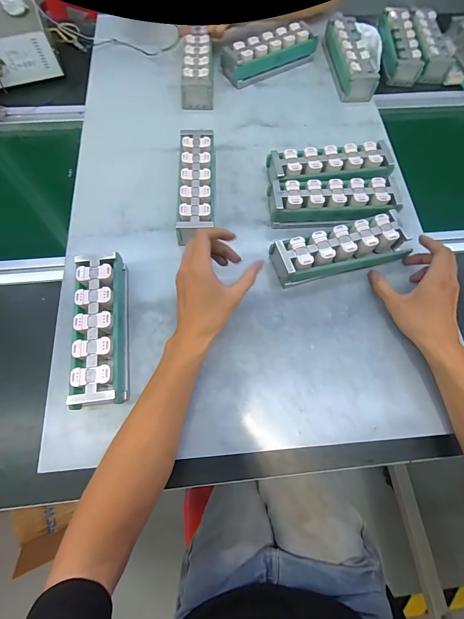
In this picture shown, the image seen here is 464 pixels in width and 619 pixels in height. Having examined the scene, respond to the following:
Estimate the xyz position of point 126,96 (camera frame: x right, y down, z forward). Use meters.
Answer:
(-0.212, -0.428, 0.583)

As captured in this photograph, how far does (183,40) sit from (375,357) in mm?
681

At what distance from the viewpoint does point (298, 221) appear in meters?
0.450

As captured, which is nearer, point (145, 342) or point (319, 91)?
point (145, 342)

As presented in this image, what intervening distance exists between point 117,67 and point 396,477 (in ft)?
4.356

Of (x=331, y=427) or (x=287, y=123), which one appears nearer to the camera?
(x=331, y=427)

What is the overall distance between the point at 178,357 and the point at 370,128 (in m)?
0.553

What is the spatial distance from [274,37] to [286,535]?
893mm

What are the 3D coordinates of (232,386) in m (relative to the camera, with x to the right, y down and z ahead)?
(0.001, 0.100, 0.375)

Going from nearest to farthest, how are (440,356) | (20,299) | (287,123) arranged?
1. (440,356)
2. (20,299)
3. (287,123)

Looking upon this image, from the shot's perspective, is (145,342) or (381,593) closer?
(145,342)

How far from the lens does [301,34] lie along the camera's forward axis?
1.910 feet

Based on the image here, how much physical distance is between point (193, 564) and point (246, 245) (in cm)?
52.2

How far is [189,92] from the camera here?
53.1cm

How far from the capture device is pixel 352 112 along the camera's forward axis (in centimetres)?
56.5

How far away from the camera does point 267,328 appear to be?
0.404 meters

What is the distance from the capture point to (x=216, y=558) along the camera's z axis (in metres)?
0.445

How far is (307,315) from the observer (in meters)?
0.414

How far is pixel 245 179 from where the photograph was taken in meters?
0.501

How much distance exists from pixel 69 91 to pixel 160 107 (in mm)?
218

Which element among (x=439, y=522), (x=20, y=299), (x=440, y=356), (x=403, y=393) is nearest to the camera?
(x=440, y=356)

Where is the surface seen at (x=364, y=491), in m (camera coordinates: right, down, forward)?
(0.468, 0.641, 1.023)

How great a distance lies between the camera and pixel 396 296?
0.385 metres
